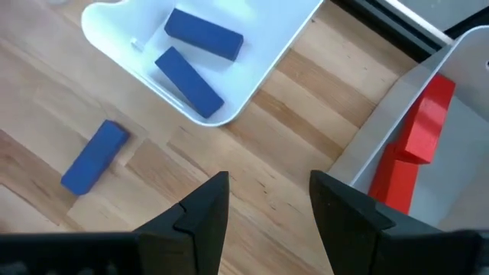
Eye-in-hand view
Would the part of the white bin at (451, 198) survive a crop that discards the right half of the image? no
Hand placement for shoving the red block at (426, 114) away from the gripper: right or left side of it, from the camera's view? left
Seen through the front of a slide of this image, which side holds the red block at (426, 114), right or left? right
